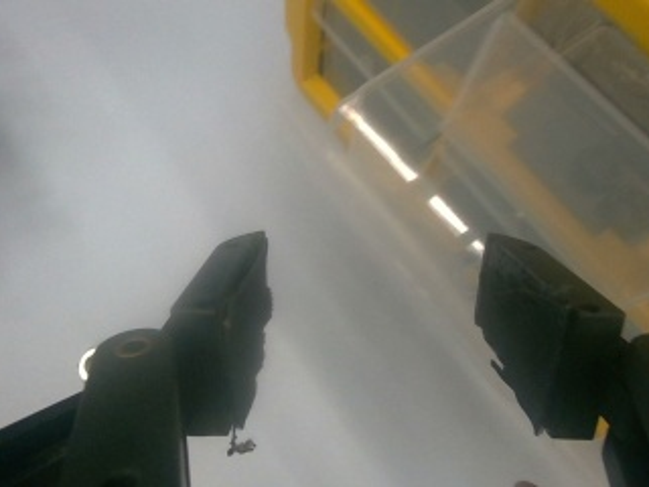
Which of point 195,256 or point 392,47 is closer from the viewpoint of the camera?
point 392,47

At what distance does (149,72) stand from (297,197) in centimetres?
16.8

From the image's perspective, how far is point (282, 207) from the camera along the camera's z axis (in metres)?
0.335

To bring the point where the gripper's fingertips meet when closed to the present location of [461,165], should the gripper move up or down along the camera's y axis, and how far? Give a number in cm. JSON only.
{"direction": "up", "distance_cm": 4.9}

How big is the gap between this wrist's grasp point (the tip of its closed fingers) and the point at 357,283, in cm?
20.8

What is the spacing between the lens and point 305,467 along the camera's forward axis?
27.9 centimetres

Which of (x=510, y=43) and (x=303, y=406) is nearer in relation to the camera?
(x=510, y=43)

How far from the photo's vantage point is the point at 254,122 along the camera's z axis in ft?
1.170

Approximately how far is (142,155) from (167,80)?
7.2 cm

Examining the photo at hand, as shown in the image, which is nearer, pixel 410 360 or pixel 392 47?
pixel 392 47

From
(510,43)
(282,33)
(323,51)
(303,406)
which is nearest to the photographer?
(510,43)

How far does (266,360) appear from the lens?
0.981ft

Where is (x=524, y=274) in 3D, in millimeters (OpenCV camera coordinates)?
(37, 6, 82)

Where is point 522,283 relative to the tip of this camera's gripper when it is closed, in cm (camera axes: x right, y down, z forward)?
(2.7, 0.1, -3.0)

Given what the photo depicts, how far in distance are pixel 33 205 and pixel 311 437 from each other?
25.9 centimetres

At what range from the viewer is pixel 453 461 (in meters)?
0.285

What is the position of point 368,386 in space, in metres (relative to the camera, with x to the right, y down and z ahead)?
(0.029, 0.096, 0.297)

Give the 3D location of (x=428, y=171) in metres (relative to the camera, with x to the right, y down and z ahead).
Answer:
(0.065, -0.045, 0.274)

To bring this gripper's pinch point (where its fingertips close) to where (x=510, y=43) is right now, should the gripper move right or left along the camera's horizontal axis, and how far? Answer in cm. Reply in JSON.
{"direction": "right", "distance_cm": 5.8}

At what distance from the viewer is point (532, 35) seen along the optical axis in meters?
0.153

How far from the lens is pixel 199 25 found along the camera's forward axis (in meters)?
0.385

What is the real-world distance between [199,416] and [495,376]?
27.4 cm

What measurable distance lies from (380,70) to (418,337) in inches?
7.03

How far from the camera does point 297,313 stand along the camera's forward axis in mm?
310

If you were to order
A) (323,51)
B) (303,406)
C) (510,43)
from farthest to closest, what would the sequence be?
(323,51), (303,406), (510,43)

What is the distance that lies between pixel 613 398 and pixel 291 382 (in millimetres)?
245

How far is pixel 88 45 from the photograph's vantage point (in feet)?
1.222
